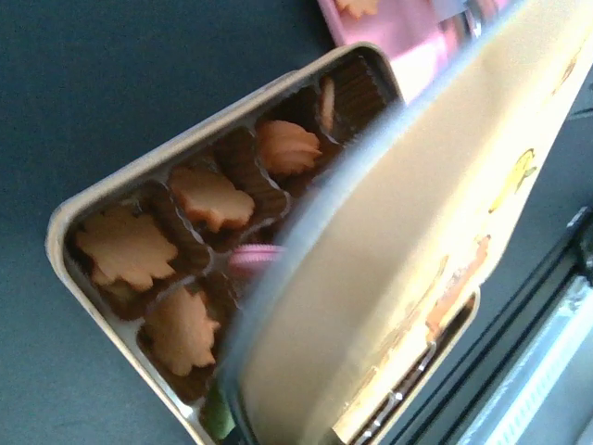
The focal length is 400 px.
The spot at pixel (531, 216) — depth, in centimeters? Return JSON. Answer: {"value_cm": 40.1}
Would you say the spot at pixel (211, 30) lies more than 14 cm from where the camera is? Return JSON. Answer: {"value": true}
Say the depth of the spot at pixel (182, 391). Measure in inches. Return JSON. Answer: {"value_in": 6.0}
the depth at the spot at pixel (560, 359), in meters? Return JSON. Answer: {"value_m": 0.441}
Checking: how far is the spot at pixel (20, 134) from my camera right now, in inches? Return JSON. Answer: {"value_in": 6.6}
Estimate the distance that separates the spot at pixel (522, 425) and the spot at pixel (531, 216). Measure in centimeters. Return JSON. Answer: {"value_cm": 20.7}
